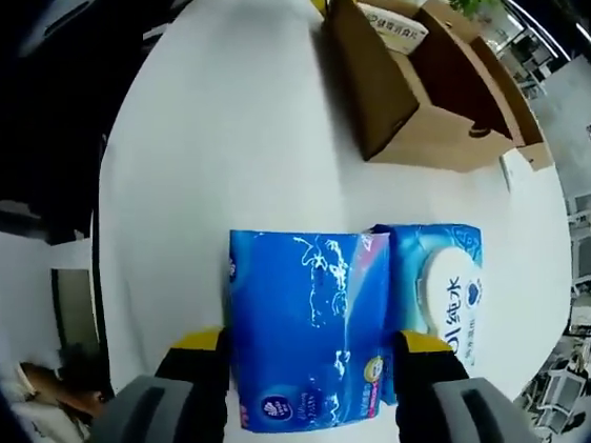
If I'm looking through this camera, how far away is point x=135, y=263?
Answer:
157 millimeters.
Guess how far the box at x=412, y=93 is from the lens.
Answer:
117 millimeters.
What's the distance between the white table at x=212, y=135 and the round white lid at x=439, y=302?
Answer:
230 millimeters.
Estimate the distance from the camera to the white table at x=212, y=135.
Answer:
189 millimeters.
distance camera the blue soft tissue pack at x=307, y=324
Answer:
110 millimeters.
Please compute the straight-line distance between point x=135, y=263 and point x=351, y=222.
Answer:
197 millimeters.
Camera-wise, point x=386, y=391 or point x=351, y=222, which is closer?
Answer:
Point x=386, y=391.
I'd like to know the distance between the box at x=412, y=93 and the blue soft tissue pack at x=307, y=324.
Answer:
161 millimeters.
